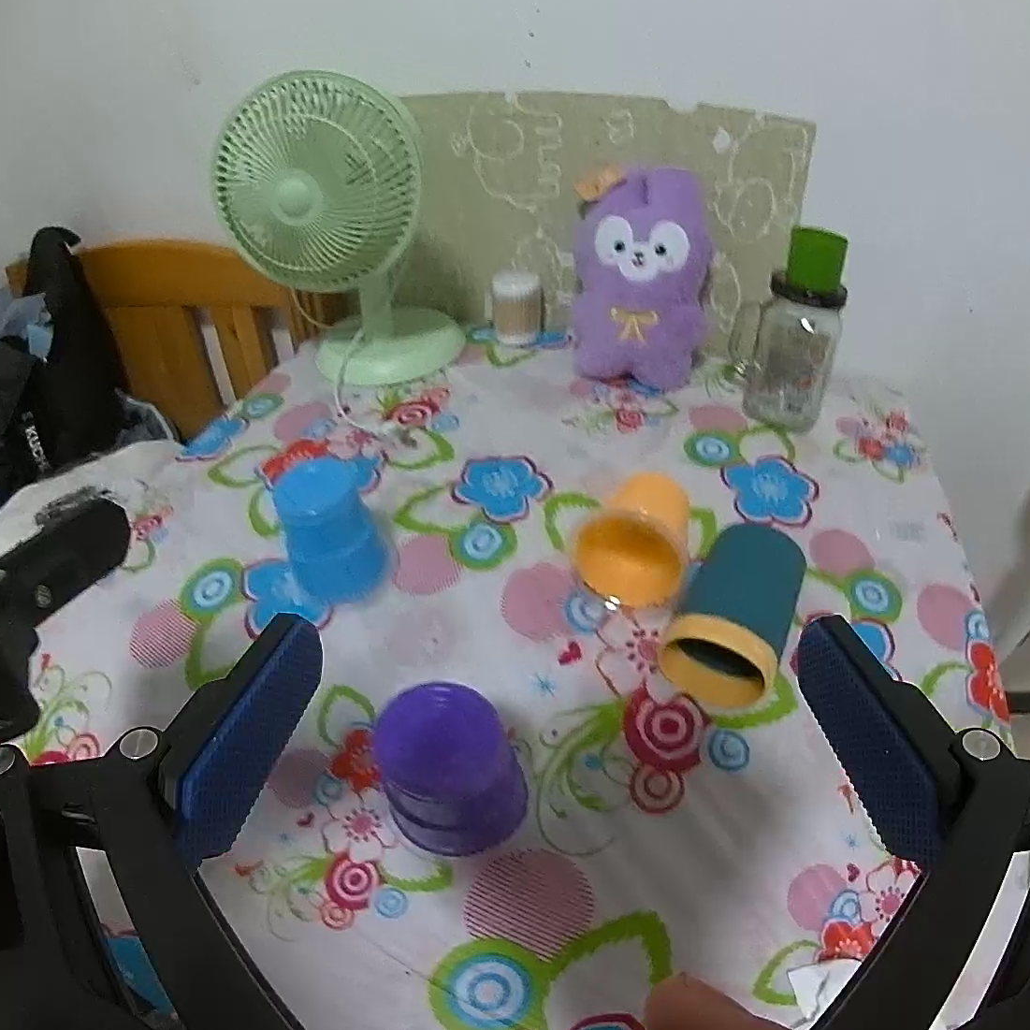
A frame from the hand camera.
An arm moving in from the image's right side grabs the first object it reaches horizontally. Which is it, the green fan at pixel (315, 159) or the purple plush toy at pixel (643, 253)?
The purple plush toy.
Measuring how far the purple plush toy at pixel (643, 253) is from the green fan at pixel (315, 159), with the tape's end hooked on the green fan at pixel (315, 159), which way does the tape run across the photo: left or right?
Right.
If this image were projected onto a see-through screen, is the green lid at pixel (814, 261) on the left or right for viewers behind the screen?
Left.
